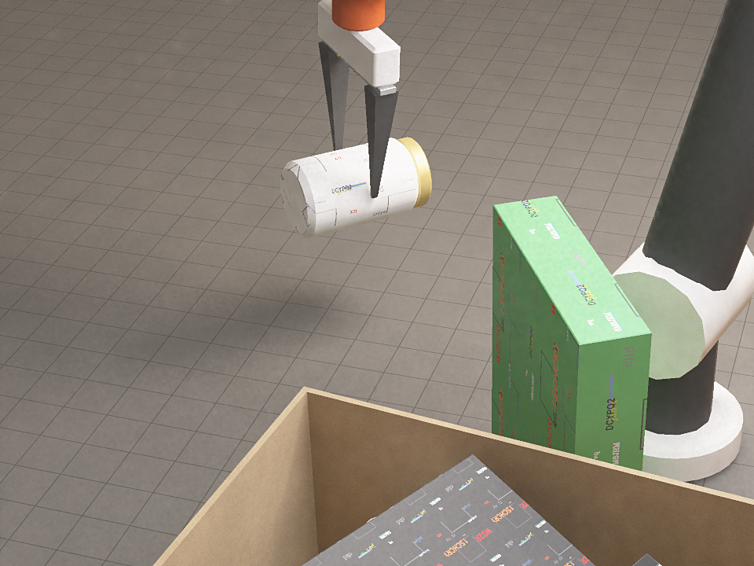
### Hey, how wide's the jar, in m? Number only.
0.08

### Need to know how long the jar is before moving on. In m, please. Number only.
0.15

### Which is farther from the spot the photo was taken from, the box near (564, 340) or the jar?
jar

